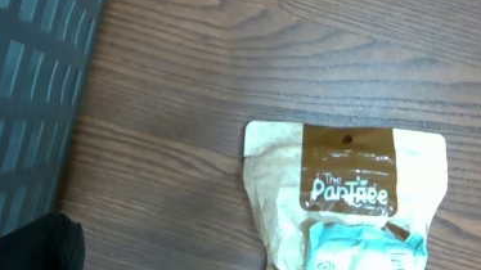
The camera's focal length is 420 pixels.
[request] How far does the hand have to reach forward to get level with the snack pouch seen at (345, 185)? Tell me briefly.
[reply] 6.5 in in the pointing direction.
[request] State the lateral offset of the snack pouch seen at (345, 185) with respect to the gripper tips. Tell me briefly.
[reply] Roughly 1.9 in right.
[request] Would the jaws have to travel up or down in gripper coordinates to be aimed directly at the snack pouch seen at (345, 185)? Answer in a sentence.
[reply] Shift down.
